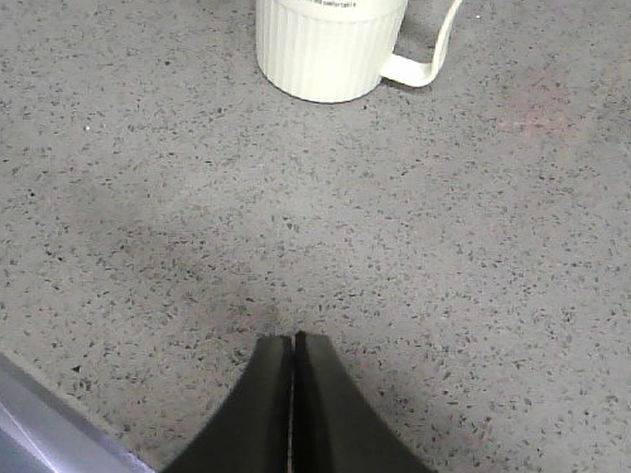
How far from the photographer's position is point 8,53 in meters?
0.33

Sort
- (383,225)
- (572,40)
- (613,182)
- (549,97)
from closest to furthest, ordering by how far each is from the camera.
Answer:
1. (383,225)
2. (613,182)
3. (549,97)
4. (572,40)

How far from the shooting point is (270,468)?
0.239 feet

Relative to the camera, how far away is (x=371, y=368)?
250mm

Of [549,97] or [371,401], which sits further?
[549,97]

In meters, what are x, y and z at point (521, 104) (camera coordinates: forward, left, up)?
(0.358, -0.117, 0.075)

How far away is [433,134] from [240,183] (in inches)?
4.32

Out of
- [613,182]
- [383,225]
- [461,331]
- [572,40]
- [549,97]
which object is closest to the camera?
[461,331]

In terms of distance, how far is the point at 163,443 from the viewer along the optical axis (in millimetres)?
223

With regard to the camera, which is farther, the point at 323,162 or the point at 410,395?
the point at 323,162

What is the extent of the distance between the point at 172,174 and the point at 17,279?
85 mm

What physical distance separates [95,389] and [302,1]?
0.629ft

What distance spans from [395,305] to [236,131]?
0.409 feet

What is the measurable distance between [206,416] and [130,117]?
165mm

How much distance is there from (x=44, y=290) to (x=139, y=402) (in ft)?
0.21

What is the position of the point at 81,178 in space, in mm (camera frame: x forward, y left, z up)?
(289, 110, 27)

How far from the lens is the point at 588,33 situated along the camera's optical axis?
408mm

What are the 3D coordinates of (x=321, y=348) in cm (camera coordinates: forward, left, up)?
(10.8, -0.1, -1.9)

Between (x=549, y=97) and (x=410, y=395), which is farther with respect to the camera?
(x=549, y=97)

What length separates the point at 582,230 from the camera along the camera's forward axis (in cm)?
30.7

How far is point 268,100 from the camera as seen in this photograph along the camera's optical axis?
33.7 cm

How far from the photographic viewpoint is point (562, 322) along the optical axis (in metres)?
0.28

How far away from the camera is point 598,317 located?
278mm
